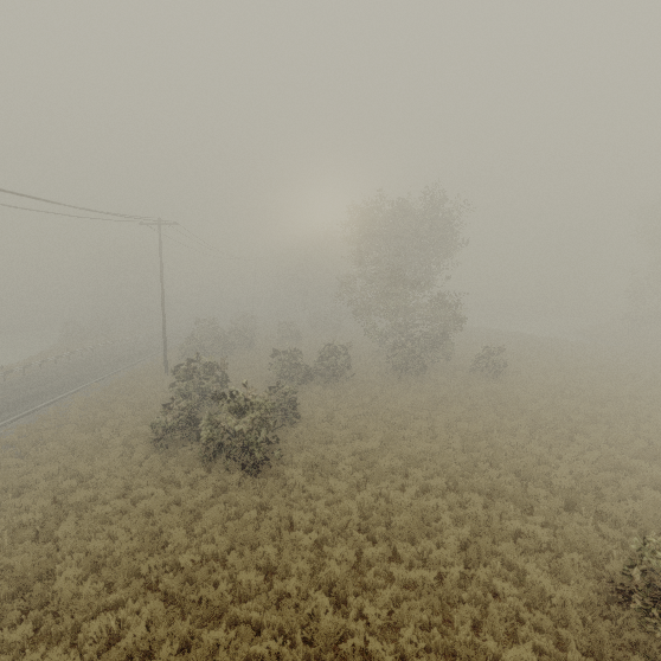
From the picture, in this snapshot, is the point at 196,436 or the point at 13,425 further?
the point at 13,425

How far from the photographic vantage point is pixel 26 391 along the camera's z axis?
83.9 ft

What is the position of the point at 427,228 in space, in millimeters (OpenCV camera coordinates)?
(7272, -7755, 28970)

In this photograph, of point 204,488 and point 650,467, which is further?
point 650,467

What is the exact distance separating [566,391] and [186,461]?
21.2 m

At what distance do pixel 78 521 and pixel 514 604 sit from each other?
11.9 metres

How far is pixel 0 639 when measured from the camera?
297 inches

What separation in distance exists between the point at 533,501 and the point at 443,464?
3.26 meters

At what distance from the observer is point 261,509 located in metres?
12.5

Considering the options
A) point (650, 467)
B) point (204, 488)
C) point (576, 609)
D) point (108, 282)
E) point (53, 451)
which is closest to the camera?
point (576, 609)

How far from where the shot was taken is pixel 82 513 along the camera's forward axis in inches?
464

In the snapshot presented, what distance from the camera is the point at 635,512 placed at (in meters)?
11.5

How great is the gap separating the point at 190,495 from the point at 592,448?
52.0 ft

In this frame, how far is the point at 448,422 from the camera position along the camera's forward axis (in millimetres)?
18844

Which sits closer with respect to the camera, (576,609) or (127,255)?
(576,609)

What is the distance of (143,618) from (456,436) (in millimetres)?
13225

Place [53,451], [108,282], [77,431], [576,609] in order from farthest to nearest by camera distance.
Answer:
[108,282] > [77,431] > [53,451] > [576,609]
